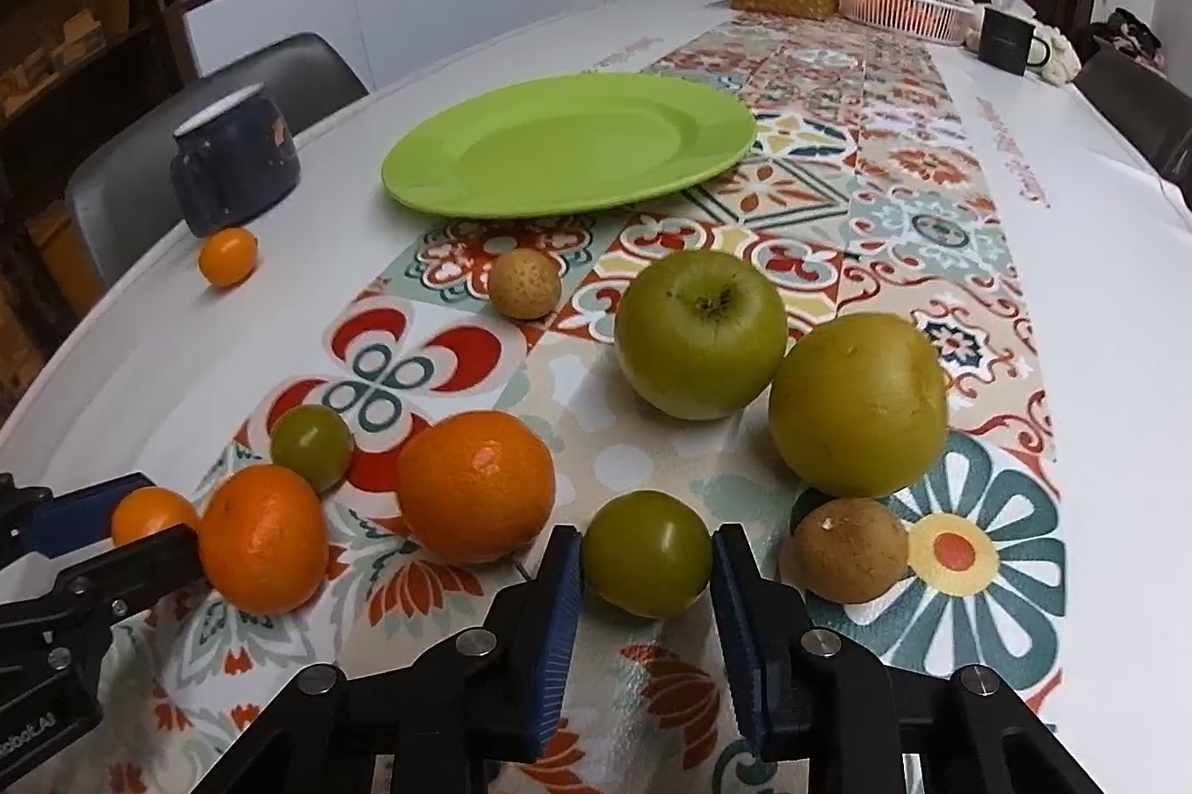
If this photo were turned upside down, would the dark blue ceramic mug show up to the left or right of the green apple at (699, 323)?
right
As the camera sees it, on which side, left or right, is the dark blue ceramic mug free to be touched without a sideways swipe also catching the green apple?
left
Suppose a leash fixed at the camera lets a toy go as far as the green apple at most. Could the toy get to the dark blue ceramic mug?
no
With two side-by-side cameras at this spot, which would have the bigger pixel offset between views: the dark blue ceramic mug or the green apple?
the green apple
